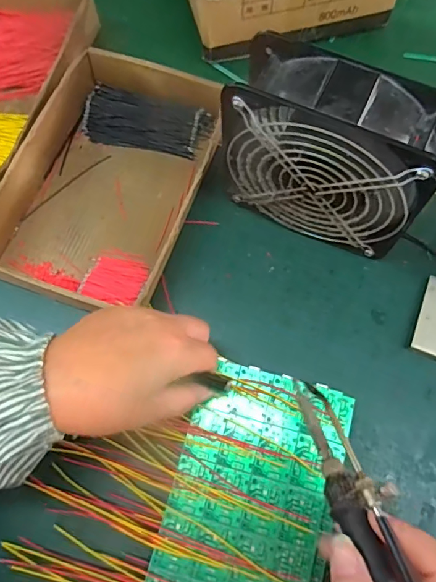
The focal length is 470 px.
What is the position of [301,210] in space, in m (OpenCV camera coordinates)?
(0.068, -0.066, 0.376)

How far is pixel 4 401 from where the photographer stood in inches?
9.57

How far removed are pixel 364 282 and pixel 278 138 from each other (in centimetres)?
15.4

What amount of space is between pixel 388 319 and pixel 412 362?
38 mm

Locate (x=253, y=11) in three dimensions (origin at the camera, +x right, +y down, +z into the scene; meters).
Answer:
(0.034, -0.266, 0.434)

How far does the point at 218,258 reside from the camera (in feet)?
1.341

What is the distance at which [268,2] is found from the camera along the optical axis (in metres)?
0.428

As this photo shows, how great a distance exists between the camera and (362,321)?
38.5cm

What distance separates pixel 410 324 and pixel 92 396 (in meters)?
0.258

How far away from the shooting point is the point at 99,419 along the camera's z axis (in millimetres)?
262

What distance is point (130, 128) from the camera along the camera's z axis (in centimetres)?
44.6

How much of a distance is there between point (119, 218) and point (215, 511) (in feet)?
0.822

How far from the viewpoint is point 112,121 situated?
0.446 metres

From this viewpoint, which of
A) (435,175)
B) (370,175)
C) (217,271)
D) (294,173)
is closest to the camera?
(435,175)

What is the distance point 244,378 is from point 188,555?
11.9 cm

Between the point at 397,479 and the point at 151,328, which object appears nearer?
the point at 151,328

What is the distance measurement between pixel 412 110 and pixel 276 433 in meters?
0.235

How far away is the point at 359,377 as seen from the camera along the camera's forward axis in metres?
0.372

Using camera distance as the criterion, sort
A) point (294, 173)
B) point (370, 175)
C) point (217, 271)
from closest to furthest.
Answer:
1. point (370, 175)
2. point (294, 173)
3. point (217, 271)

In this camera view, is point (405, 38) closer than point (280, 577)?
No

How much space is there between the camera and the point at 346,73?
0.283 metres

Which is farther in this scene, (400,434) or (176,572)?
(400,434)

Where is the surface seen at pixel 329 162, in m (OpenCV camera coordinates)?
(0.075, -0.086, 0.307)
